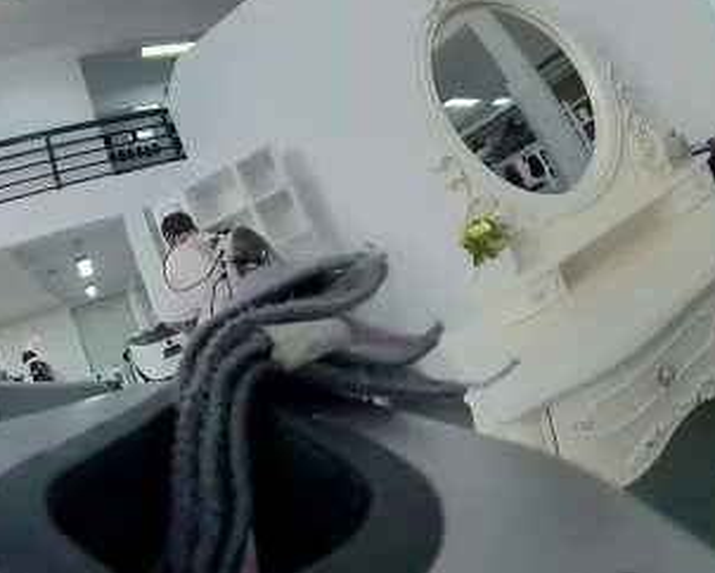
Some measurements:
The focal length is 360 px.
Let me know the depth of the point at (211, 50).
The camera is 258.2 cm from the point at (211, 50).
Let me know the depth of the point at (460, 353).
The camera is 85.2 cm from the point at (460, 353).
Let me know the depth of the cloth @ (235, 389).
The camera is 8.1 cm from the cloth @ (235, 389).
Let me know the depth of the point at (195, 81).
The camera is 291.2 cm from the point at (195, 81).
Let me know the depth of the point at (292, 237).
The camera is 228.8 cm from the point at (292, 237).
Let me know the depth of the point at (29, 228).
The camera is 249.0 cm from the point at (29, 228).
